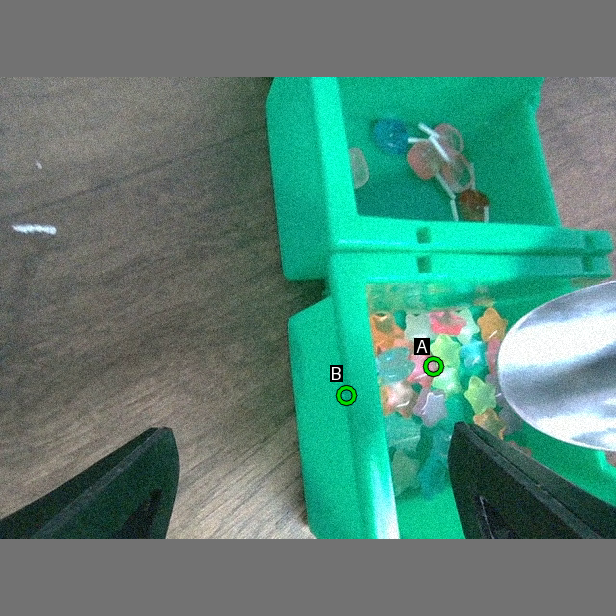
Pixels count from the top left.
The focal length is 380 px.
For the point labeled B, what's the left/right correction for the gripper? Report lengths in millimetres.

right by 10 millimeters

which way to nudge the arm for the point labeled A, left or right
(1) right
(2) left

(1)

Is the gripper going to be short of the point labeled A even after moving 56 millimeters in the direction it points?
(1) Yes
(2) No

(1)

